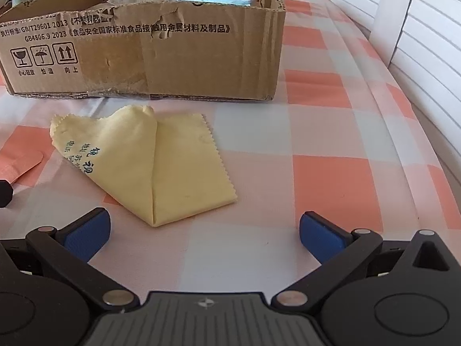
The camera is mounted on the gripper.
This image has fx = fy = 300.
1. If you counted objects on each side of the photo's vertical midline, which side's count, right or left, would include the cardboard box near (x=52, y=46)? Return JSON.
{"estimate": "left"}
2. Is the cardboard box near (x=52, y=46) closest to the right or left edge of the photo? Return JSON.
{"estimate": "left"}
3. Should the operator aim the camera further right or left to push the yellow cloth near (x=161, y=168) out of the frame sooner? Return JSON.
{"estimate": "right"}
